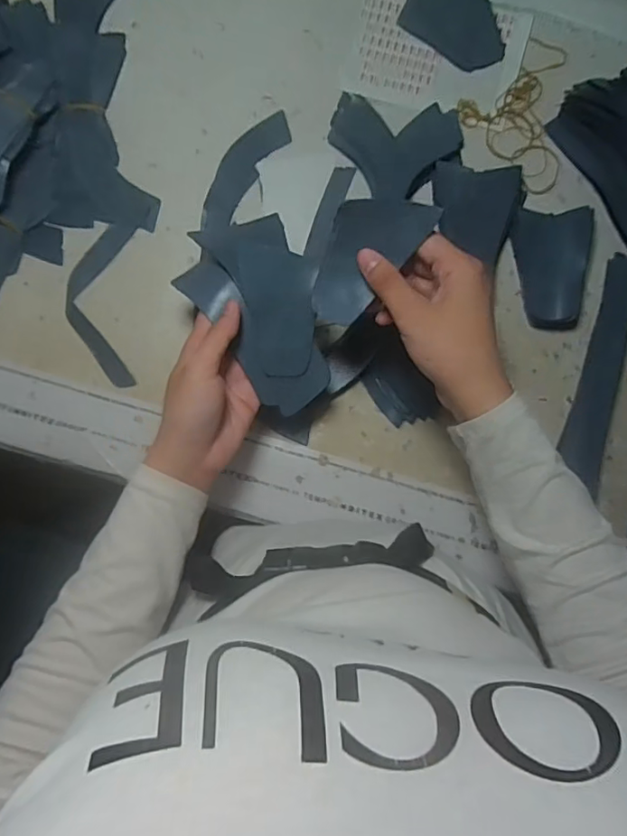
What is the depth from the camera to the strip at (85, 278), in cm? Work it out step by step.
Edge pixels: (113, 225), (113, 385)
Physical size parallel to the image plane ≈ 13.3 cm
Apparent size = 385 − 225 = 160 px
Focal length ≈ 570 px
Distance from the camera = focal length × physical size ÷ apparent size = 570 × 13.3 ÷ 160 = 47.4 cm
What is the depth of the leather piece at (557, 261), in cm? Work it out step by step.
Edge pixels: (551, 213), (551, 330)
Physical size parallel to the image plane ≈ 9.5 cm
Apparent size = 330 − 213 = 117 px
Distance from the camera = focal length × physical size ÷ apparent size = 570 × 9.5 ÷ 117 = 46.3 cm
